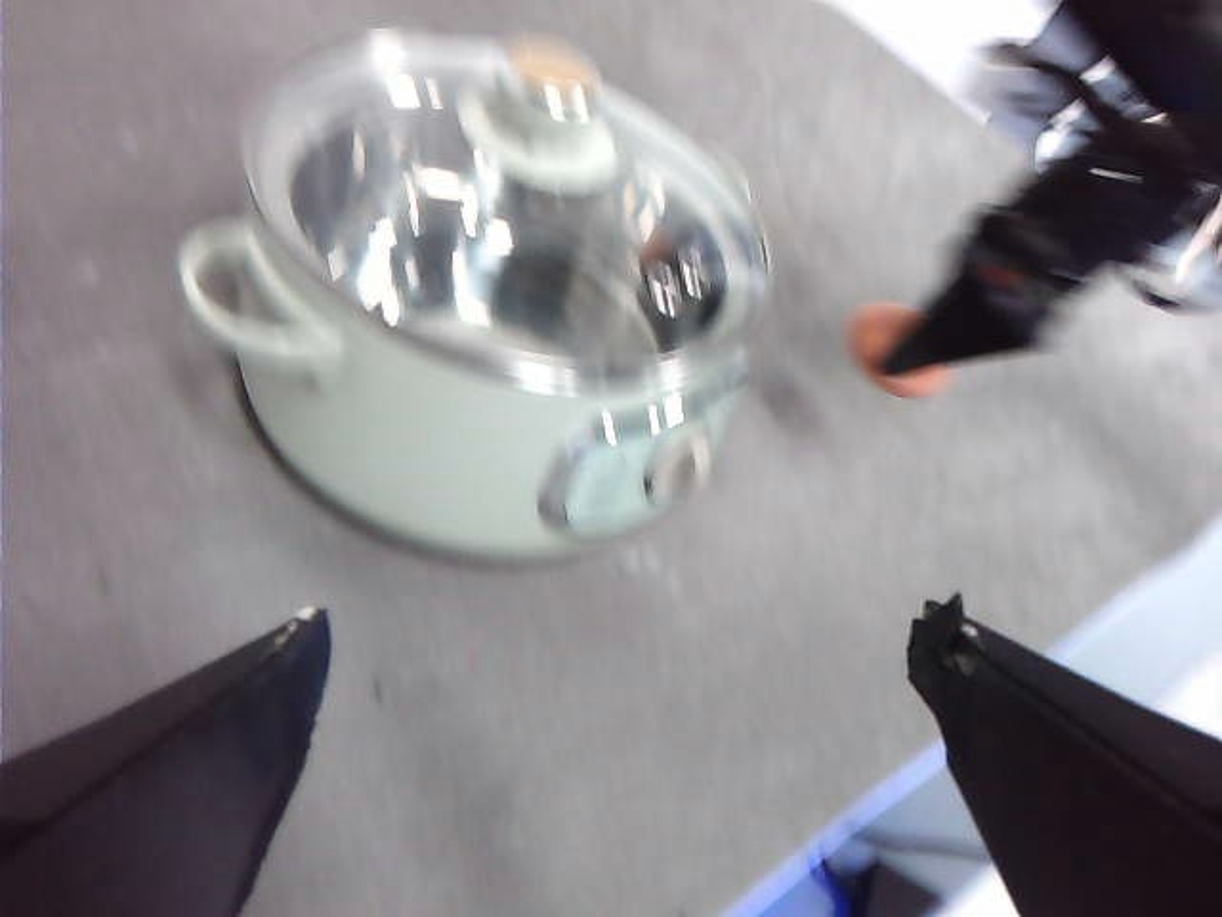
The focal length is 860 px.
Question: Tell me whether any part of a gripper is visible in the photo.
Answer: Yes, it is.

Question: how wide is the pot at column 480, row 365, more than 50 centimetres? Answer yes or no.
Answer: no

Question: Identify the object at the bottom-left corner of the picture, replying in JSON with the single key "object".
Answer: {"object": "black gripper finger"}

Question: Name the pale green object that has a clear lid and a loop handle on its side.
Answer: It is a cooking pot with a glass lid.

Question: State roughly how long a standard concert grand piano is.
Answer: A concert grand piano is about 2.7 meters (9 feet) long.

